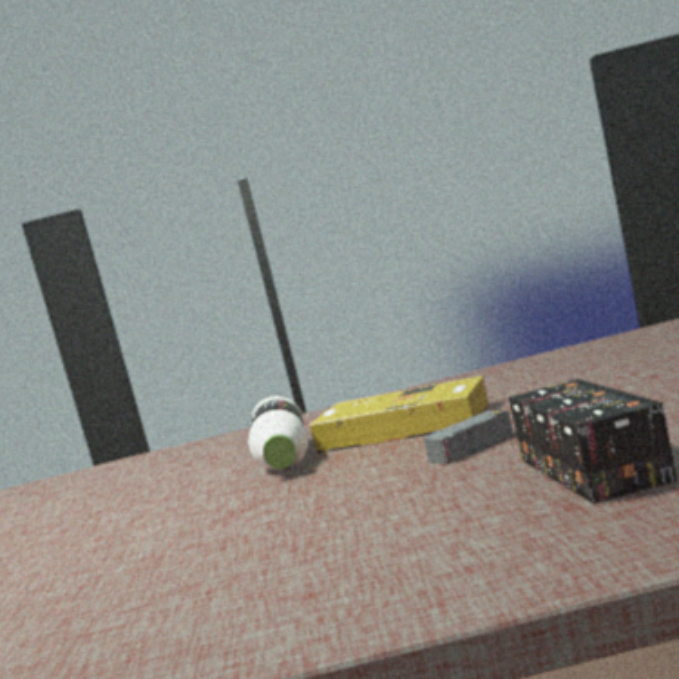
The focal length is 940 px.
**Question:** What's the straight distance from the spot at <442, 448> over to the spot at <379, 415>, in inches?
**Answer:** 5.7 inches

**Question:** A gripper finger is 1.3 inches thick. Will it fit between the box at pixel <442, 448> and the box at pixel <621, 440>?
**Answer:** yes

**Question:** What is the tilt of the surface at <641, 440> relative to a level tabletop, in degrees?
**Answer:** 90 deg

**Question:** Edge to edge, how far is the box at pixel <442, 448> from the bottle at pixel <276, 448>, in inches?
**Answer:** 4.9 inches

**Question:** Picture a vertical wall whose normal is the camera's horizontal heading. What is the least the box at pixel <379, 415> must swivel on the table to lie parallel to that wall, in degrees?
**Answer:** 18 deg

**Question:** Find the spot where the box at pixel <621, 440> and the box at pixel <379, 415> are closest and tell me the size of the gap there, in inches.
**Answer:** 6.2 inches

